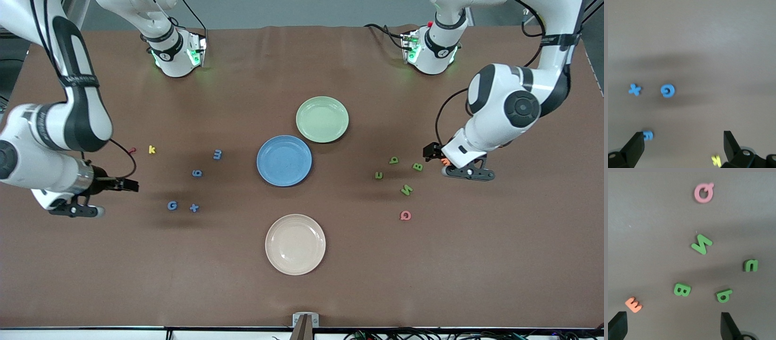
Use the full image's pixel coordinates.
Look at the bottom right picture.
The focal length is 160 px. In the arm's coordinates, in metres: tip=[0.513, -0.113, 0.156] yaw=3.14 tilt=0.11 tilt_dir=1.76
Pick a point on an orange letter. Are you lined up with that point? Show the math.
Orange letter: pixel (634, 304)
Going straight down, the gripper lands at: (677, 276)
Gap right in the picture ~ -0.091 m
Gap up in the picture ~ -0.057 m
Picture right, in the arm's axes = (cos(yaw), sin(yaw)) = (cos(3.14), sin(3.14)) = (-1.000, 0.002)
Picture up, in the arm's axes = (-sin(yaw), cos(yaw)) = (-0.002, -1.000)
Move = gap right * picture right + gap up * picture up = -0.091 * (-1.000, 0.002) + (-0.057) * (-0.002, -1.000) = (0.091, 0.057) m
Target = tip + move = (0.513, -0.113) + (0.091, 0.057) = (0.604, -0.056) m
Distance to move = sqrt(0.091**2 + 0.057**2) = 0.107 m
Lined up (within 0.02 m)? 0.107 >= 0.02, so no
